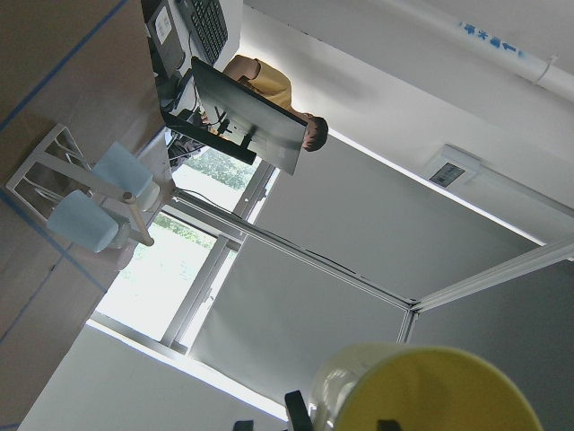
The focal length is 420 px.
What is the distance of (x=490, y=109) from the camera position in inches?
86.87

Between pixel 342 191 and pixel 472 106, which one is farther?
pixel 342 191

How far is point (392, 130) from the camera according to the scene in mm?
2609

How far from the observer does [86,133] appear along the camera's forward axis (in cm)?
77.2

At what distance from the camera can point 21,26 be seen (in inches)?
20.58

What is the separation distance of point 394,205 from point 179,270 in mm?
1518

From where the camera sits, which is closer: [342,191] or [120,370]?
[120,370]

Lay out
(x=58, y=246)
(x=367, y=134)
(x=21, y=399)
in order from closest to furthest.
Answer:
(x=58, y=246)
(x=21, y=399)
(x=367, y=134)

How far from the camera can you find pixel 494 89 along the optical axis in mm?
2243

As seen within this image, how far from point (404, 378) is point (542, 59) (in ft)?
8.923

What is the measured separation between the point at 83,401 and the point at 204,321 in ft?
2.404

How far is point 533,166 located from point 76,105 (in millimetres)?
2376

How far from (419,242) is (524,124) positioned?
0.999 m

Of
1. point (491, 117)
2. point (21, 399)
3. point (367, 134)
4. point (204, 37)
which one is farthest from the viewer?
point (367, 134)

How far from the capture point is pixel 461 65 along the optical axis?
89.08 inches

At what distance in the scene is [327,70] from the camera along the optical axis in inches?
94.33

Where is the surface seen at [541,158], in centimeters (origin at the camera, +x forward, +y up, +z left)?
(224.8, 32.1, -137.1)

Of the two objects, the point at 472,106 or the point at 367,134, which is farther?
the point at 367,134

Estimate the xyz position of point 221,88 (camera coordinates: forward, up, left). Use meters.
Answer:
(1.024, 0.317, 0.161)

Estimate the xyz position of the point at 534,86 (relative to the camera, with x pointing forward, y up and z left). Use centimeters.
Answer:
(227.1, 71.7, -135.3)

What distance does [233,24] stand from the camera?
1552 mm

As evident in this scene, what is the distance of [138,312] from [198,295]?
0.376 metres

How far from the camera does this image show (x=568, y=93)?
7.181ft
